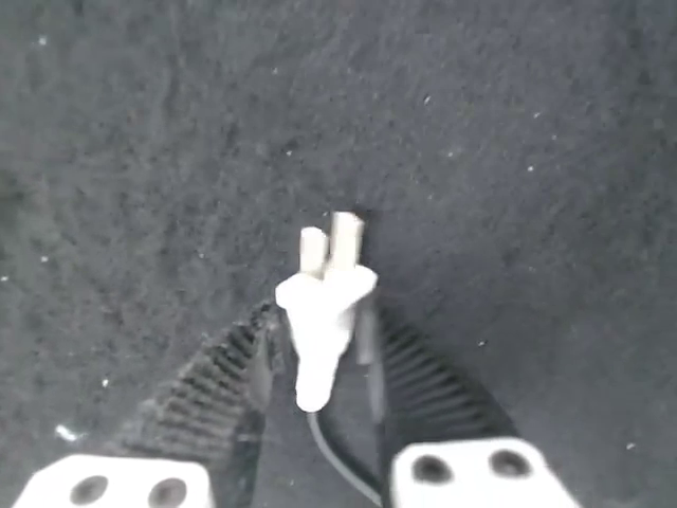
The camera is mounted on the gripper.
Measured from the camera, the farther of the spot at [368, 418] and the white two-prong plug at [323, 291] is the spot at [368, 418].
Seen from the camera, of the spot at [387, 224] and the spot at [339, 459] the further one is the spot at [339, 459].
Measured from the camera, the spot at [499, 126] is 113 mm away.
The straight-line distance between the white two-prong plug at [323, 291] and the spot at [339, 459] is 56 mm.
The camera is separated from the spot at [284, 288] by 115 mm.
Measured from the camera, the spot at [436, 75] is 109 mm away.
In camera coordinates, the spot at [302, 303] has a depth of 112 mm.
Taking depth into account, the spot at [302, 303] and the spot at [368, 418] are 45 mm apart.
